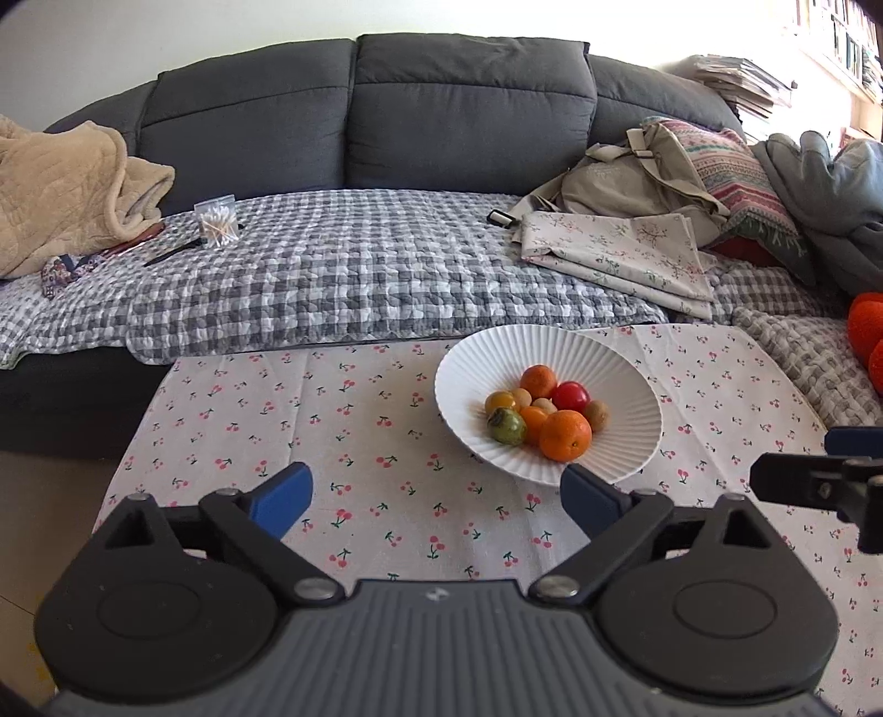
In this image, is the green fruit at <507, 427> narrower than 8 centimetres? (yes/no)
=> yes
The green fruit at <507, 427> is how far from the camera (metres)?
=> 0.325 metres
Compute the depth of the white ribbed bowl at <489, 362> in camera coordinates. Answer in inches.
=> 16.3 inches
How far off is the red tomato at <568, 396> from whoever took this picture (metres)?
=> 0.371 metres
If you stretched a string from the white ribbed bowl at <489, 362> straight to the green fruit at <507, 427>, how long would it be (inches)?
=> 4.1 inches
